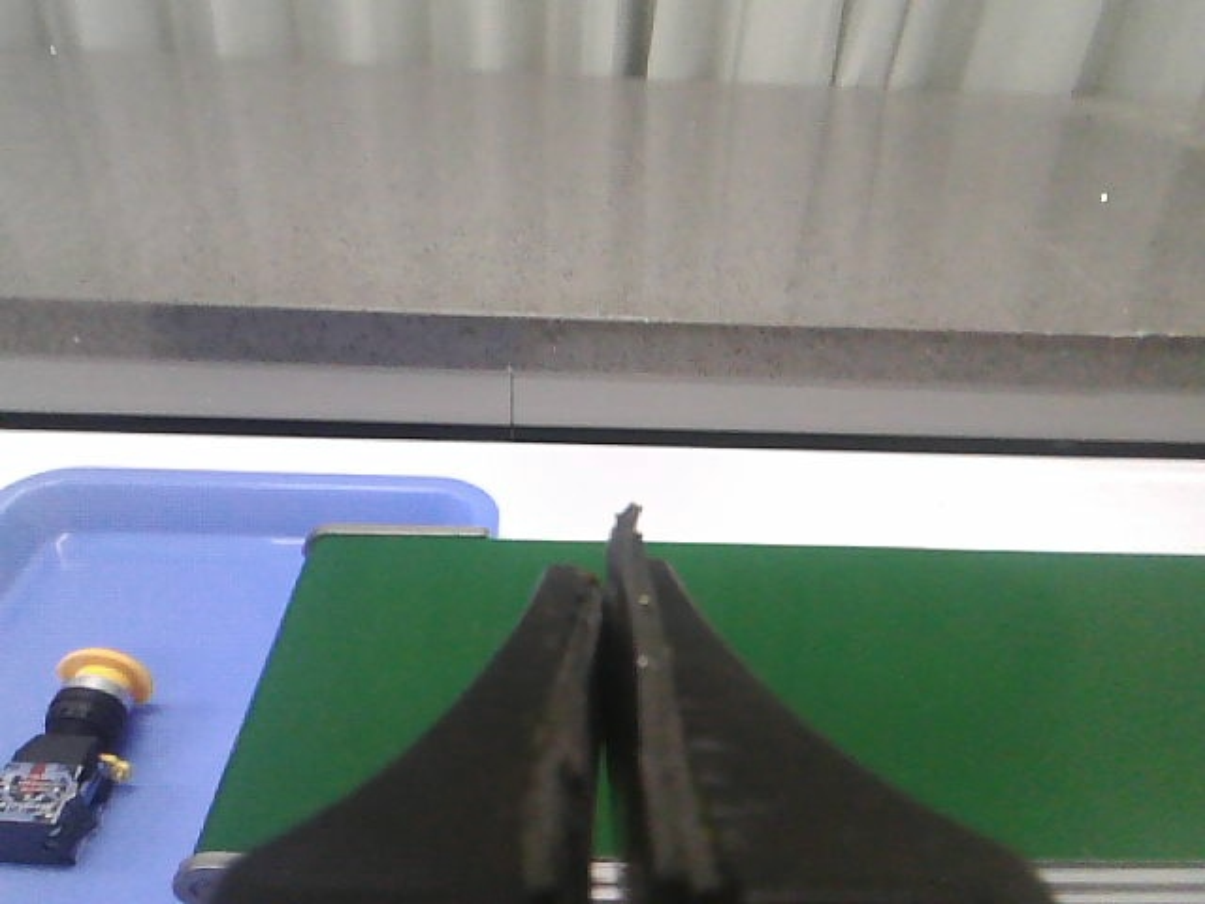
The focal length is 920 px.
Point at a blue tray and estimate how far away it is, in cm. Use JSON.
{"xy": [209, 567], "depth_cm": 48.1}
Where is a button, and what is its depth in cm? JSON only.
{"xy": [74, 752], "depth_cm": 35.8}
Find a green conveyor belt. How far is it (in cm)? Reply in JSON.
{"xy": [904, 660], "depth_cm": 36.7}
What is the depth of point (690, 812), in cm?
6.4
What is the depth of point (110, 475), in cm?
49.2
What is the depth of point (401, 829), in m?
0.06
